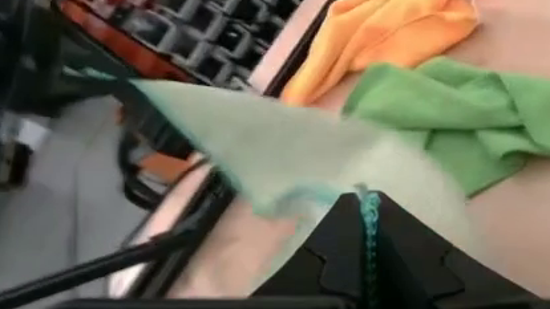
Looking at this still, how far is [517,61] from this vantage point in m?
0.362

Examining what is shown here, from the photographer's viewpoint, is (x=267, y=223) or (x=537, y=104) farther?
(x=267, y=223)

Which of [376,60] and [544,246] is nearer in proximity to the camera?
[544,246]

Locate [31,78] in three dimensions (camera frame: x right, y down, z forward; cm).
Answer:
(-15.8, -5.0, 29.4)

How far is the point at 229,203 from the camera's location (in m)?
0.619

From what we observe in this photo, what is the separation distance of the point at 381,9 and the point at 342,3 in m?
0.055

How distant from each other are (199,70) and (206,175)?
5.278ft

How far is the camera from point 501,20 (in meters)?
0.394

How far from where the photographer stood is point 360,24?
49.2cm

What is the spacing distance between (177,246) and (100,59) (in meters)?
0.363

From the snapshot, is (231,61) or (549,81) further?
(231,61)

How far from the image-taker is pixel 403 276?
6.9cm

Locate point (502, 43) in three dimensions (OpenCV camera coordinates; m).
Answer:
(0.215, -0.105, 0.381)

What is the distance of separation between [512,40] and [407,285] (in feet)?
1.275

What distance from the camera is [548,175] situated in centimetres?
30.1

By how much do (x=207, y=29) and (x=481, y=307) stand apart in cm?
220.4

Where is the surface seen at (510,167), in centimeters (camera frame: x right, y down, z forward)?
(18.6, 1.1, 32.2)

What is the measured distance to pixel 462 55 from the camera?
16.25 inches

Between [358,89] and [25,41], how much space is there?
31.1 cm

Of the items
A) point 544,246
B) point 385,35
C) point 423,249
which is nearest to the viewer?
point 423,249

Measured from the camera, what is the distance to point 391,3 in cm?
46.7

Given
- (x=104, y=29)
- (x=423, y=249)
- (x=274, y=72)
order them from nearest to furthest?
(x=423, y=249), (x=274, y=72), (x=104, y=29)

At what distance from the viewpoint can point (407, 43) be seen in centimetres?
44.4
